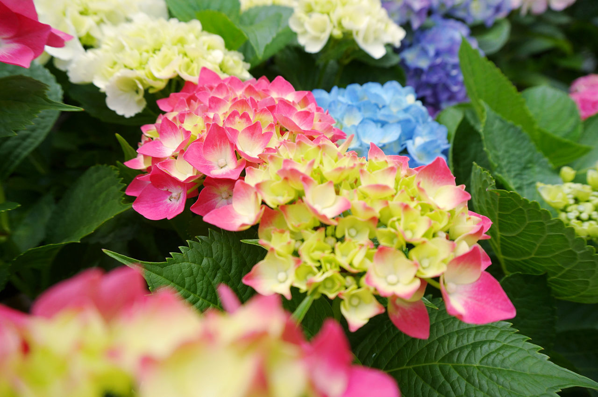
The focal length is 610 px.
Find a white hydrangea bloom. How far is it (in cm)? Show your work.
Pixel: (151, 60)
Endpoints: (67, 71), (239, 53)
Apparent size = sqrt((239 - 67)**2 + (71 - 53)**2) = 173 px
Real size ~ 14.8 cm
Depth = focal length * real size / apparent size = 610 * 14.8 / 173 = 52.2 cm
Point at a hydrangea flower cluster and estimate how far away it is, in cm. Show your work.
Pixel: (366, 233)
Endpoints: (222, 185), (514, 309)
Apparent size = sqrt((514 - 222)**2 + (309 - 185)**2) = 317 px
Real size ~ 17.6 cm
Depth = focal length * real size / apparent size = 610 * 17.6 / 317 = 33.9 cm
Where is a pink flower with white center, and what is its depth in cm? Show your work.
Pixel: (474, 290)
Endpoints: (452, 260), (495, 320)
Apparent size = sqrt((495 - 452)**2 + (320 - 260)**2) = 74 px
Real size ~ 4.1 cm
Depth = focal length * real size / apparent size = 610 * 4.1 / 74 = 33.8 cm
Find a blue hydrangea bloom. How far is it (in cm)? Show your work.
Pixel: (386, 121)
Endpoints: (314, 89), (448, 147)
Apparent size = sqrt((448 - 314)**2 + (147 - 89)**2) = 146 px
Real size ~ 12.3 cm
Depth = focal length * real size / apparent size = 610 * 12.3 / 146 = 51.4 cm
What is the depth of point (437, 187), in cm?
36.9
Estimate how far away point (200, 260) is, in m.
0.379
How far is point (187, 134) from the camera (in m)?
0.398
